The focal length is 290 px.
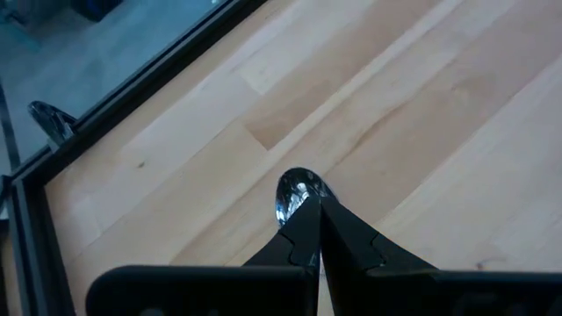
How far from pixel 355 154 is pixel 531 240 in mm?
126

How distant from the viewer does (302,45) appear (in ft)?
1.020

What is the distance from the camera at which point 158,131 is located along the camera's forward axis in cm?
31.9

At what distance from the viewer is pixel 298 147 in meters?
0.258

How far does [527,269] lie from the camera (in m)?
0.167

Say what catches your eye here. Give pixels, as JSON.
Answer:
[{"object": "spoon", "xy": [295, 193]}]

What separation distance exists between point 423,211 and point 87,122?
1.137 feet

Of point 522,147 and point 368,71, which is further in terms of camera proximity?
point 368,71

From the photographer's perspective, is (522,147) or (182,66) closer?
(522,147)

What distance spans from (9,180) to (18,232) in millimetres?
69

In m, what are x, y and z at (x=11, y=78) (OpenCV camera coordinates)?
(-1.804, -0.546, 1.870)

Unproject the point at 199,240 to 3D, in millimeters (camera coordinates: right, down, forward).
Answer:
(-72, 68, 244)

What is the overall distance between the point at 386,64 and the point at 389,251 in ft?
0.802

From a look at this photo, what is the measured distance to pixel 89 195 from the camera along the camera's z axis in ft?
0.991

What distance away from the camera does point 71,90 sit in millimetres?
1610

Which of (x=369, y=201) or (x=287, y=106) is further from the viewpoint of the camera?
(x=287, y=106)

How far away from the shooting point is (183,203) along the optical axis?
0.880 ft

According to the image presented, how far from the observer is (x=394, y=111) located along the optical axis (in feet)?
0.804
